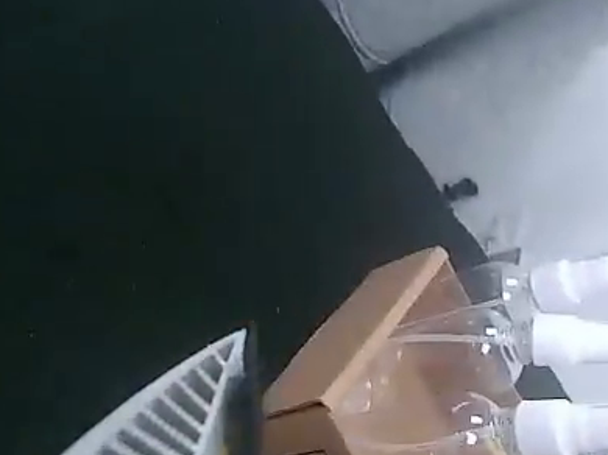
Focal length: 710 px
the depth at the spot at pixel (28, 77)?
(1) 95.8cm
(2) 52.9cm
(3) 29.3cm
3
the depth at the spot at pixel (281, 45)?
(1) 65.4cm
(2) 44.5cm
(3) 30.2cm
2
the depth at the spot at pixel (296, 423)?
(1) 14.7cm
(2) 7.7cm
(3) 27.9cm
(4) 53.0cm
3
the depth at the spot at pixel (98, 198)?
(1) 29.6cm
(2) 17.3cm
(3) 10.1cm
1
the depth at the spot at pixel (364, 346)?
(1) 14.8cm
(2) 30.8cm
2
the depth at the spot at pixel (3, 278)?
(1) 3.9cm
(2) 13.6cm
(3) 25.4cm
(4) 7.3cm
3
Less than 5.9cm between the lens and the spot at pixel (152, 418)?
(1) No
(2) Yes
1
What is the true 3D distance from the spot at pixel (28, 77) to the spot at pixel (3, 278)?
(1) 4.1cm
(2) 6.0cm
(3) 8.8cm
3
